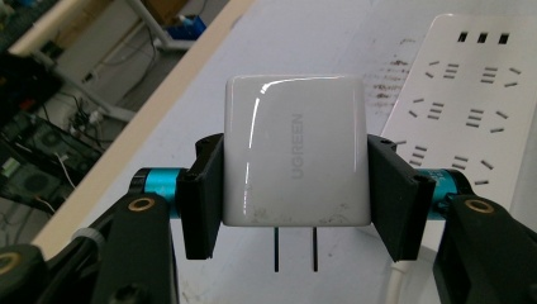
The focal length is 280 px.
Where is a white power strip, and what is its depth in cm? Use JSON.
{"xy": [470, 95], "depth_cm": 20.5}
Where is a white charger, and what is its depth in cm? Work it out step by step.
Position in the image: (294, 152)
Opposite edges: (296, 75), (296, 226)
Span in the image = 226 − 75 = 151 px
Real span ≈ 4.6 cm
Depth = focal length × real span ÷ span in the image = 280 × 4.6 ÷ 151 = 8.5 cm
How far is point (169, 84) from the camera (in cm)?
43.0
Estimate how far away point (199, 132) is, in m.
0.337
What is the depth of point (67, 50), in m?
1.864
